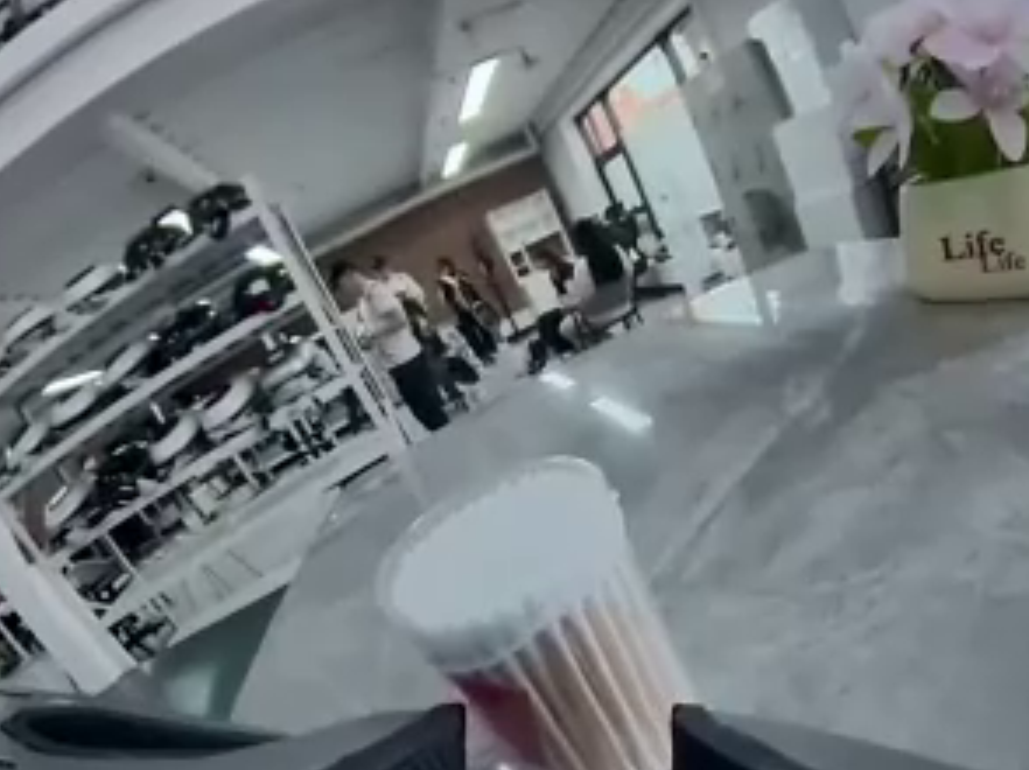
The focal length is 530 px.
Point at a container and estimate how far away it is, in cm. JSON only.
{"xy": [537, 635], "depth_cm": 9.5}
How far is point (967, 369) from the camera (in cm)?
21.8
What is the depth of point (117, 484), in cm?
205.7
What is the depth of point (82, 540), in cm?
197.4
